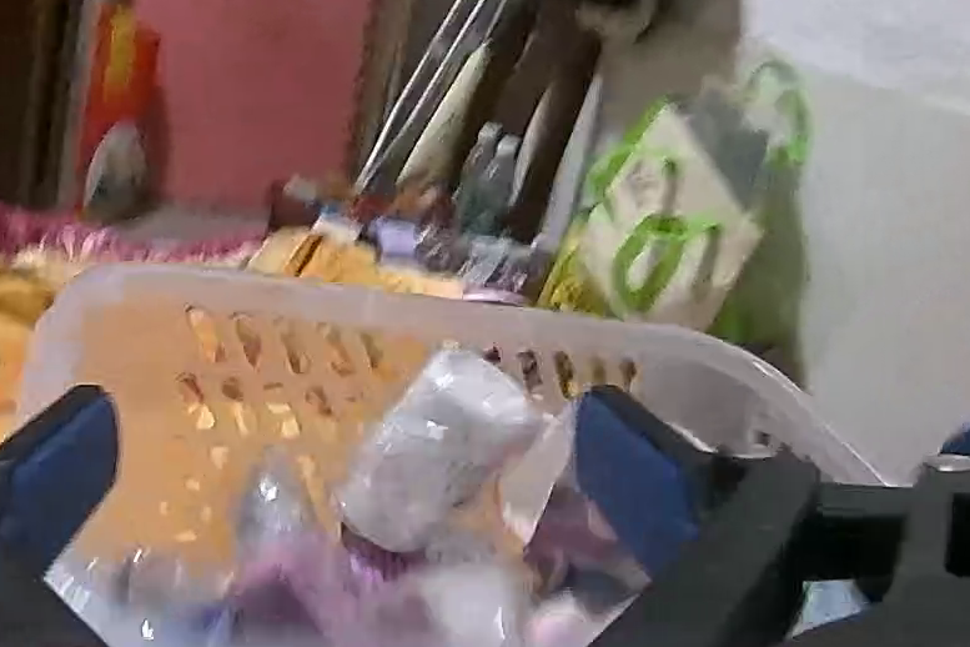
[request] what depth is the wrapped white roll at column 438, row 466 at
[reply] 287 millimeters.
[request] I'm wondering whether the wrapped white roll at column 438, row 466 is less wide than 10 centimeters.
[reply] Yes.
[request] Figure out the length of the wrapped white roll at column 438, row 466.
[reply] 73 millimeters.
